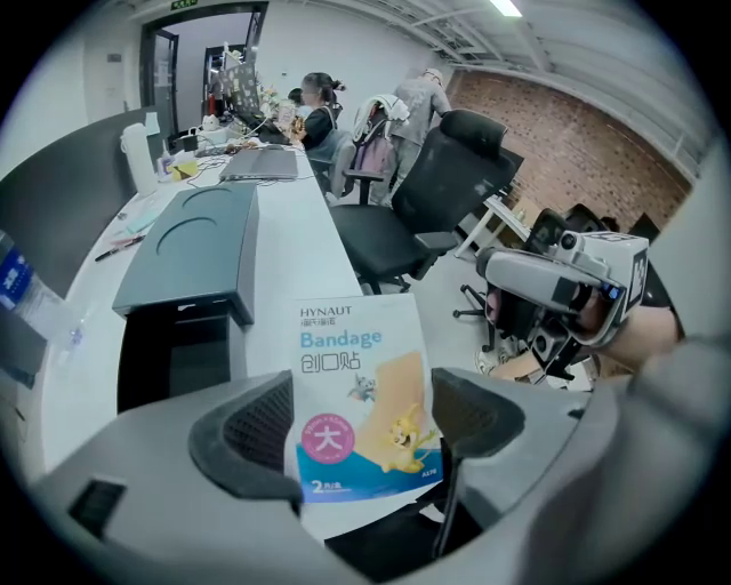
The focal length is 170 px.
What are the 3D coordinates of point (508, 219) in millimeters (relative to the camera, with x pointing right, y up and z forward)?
(1478, 742, 1388)

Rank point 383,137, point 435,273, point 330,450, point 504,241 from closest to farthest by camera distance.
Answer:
point 330,450 < point 383,137 < point 435,273 < point 504,241

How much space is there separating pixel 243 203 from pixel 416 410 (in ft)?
0.98

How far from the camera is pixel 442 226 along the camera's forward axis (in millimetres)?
767

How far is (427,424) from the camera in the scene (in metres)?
0.08

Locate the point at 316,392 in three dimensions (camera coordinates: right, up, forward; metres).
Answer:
(-0.025, -0.054, 0.083)

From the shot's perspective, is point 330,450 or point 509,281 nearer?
point 330,450

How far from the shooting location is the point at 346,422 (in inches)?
3.11

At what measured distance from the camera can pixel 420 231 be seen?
2.845 ft

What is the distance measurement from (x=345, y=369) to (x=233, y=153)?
86.7cm

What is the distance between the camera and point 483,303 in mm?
1477

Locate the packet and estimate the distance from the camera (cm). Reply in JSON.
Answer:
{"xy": [356, 389], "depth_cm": 8.5}

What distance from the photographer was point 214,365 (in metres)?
0.13

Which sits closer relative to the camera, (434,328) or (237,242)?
(237,242)

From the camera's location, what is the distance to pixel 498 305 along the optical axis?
14.3 cm

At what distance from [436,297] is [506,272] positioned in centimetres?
147.4

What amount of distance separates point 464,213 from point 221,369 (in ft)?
2.99

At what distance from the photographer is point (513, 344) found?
144.3cm
